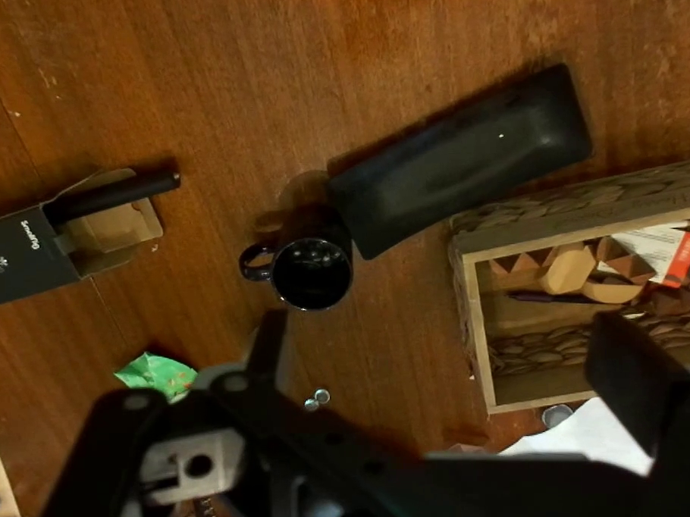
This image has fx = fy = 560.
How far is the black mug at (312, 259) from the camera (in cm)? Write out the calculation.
Actual size ~ 9.5 cm
Edge pixels: (274, 289), (348, 232)
Size in pixels = sqrt((348 - 274)**2 + (289 - 232)**2) = 93 px
Depth = focal length * actual size / size in pixels = 560 * 9.5 / 93 = 57.2 cm
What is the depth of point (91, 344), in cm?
71.2
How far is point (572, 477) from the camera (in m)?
0.091
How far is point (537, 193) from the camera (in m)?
0.578
